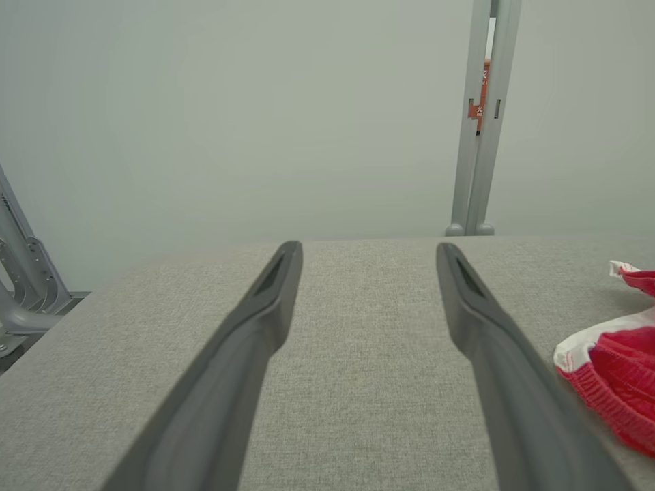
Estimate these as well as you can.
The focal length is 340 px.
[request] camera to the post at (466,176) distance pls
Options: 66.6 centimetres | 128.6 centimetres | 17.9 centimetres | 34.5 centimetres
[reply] 66.6 centimetres
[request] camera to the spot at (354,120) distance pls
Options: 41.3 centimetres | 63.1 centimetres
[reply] 63.1 centimetres
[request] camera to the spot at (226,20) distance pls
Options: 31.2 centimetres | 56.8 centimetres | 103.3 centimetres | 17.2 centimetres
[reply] 56.8 centimetres
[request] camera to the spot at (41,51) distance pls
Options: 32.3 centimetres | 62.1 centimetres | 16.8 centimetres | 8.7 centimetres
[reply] 62.1 centimetres
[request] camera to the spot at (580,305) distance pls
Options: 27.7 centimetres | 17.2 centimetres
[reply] 27.7 centimetres
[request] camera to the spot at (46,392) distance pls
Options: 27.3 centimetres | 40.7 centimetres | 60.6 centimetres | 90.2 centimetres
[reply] 27.3 centimetres
